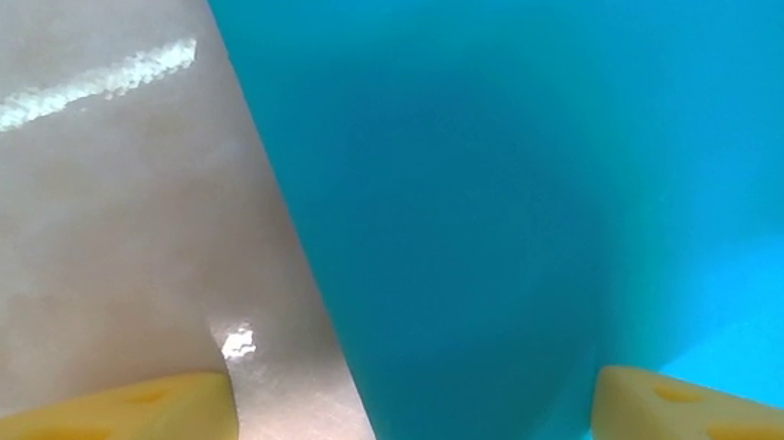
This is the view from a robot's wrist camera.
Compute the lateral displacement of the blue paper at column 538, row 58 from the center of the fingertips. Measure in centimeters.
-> Right by 1.8 cm
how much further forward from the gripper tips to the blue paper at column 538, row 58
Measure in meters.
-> 0.012 m
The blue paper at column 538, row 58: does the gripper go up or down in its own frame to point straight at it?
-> Up
